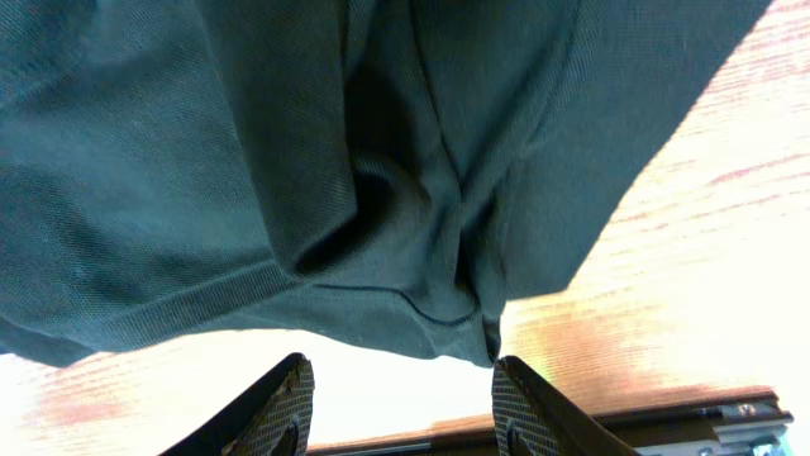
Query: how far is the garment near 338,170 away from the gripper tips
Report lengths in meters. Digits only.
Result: 0.056
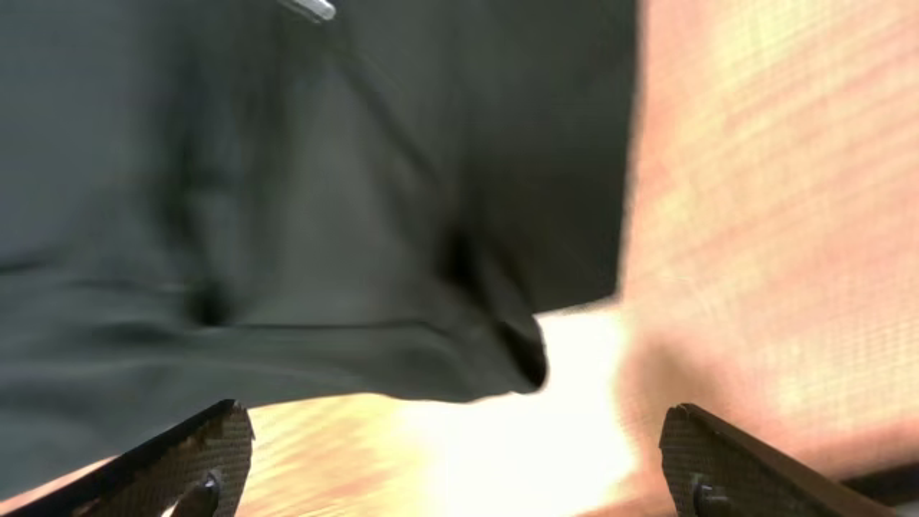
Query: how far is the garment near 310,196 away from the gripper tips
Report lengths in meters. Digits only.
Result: 0.143
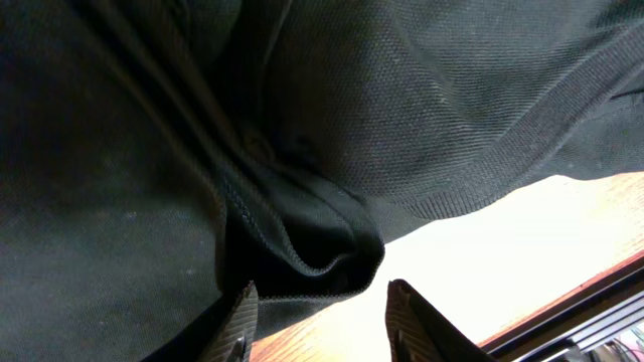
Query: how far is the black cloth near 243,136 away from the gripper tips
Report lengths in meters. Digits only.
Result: 0.052
